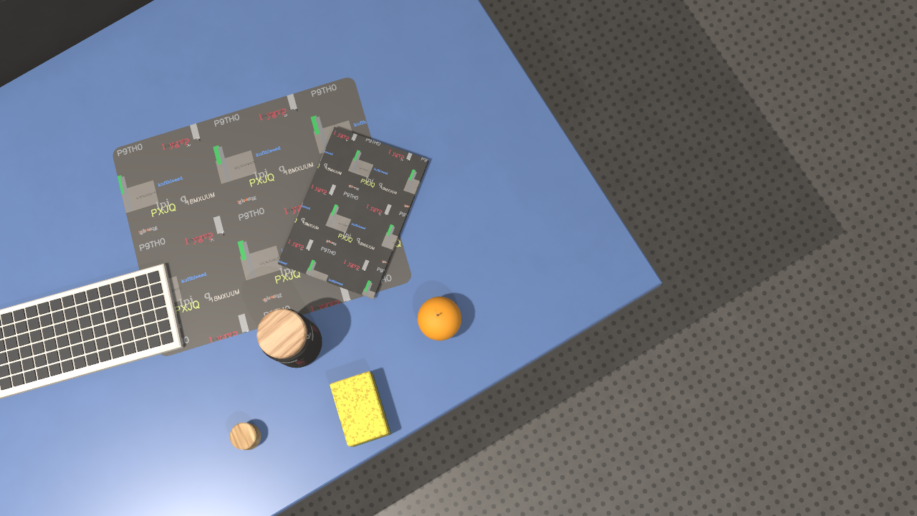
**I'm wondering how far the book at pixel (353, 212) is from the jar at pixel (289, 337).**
They're about 0.23 meters apart.

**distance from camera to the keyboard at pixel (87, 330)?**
Close to 1.56 meters.

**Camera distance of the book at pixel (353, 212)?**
1.58 meters or so.

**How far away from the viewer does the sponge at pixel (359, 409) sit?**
Depth: 1.49 meters.

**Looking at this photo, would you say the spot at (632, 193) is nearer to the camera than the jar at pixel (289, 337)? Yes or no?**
No.

